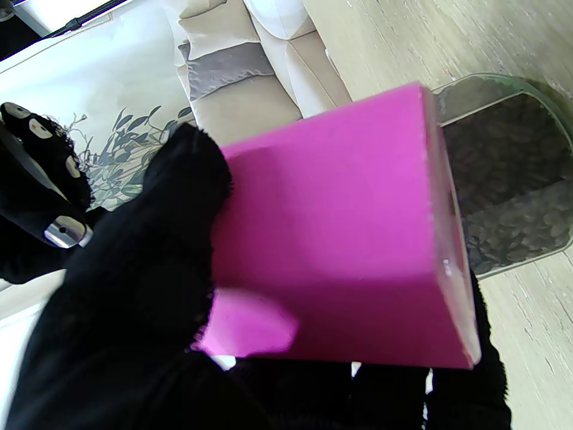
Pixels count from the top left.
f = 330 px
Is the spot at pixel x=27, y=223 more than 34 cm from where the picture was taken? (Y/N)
N.

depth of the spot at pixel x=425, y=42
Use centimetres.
About 26 cm.

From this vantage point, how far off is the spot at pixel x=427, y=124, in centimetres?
About 8 cm.

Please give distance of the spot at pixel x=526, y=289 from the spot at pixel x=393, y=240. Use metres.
About 0.26 m.

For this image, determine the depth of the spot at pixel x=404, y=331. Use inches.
About 3 in.

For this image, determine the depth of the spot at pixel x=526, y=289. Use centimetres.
About 26 cm.

